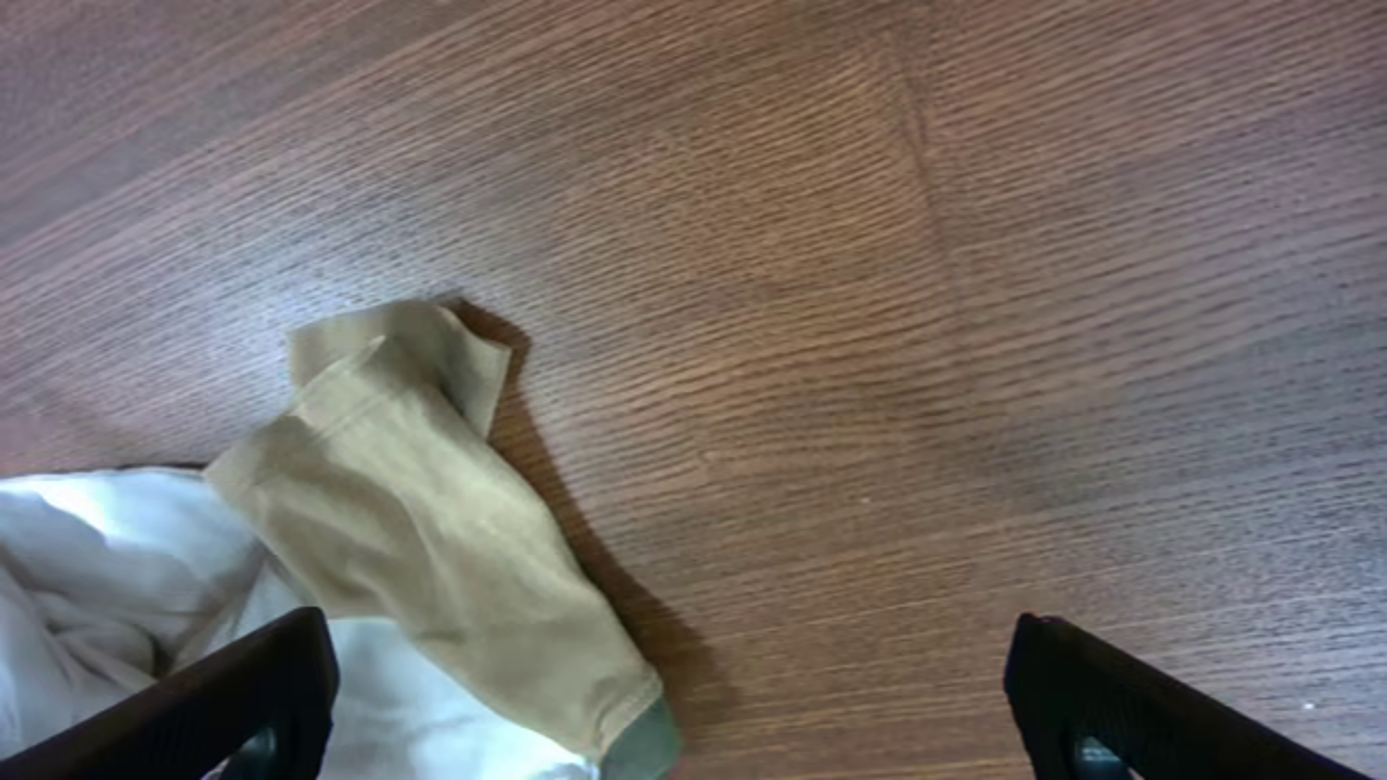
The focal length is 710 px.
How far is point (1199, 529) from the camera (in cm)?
17.5
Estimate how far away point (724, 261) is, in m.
0.19
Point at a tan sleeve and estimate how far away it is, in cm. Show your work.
Location: (386, 505)
Edges: (292, 346), (631, 720)
Apparent span = sqrt((631 - 292)**2 + (720 - 346)**2) = 505 px
True span ~ 15.4 cm
Distance from the camera = focal length * true span / apparent span = 710 * 15.4 / 505 = 21.7 cm
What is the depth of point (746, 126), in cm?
18.2
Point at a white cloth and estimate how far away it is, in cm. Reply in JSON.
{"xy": [141, 577], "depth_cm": 24.8}
